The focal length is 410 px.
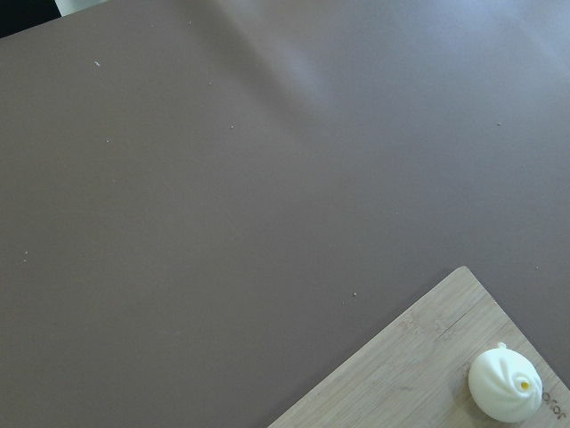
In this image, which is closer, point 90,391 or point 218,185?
point 90,391

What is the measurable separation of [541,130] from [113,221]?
489mm

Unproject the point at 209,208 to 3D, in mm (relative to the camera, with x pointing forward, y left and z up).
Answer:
(401, 73, 8)

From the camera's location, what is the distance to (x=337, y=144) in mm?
445

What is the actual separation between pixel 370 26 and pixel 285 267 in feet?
1.065

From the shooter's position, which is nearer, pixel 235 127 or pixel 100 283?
pixel 100 283

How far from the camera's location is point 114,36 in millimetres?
451

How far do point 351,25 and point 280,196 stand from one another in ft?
0.811

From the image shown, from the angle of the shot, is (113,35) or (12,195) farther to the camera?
(113,35)

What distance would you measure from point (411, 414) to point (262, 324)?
0.147 metres

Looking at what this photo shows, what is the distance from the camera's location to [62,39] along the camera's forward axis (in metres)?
0.441

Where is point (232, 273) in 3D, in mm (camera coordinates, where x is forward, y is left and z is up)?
(382, 48, -52)

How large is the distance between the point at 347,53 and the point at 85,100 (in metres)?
0.295

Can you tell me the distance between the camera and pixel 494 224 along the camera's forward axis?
44.1cm

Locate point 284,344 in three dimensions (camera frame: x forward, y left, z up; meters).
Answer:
(0.367, 0.001, -0.113)

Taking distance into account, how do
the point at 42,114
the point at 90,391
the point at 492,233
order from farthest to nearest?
the point at 492,233 → the point at 42,114 → the point at 90,391

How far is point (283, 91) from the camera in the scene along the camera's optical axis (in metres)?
0.459

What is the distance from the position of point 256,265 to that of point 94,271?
143 millimetres

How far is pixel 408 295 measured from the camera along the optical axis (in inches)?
15.73

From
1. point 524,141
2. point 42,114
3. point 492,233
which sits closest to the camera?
point 42,114

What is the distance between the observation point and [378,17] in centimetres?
51.8

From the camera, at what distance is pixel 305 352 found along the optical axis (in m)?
0.367

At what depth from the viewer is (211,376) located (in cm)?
35.0
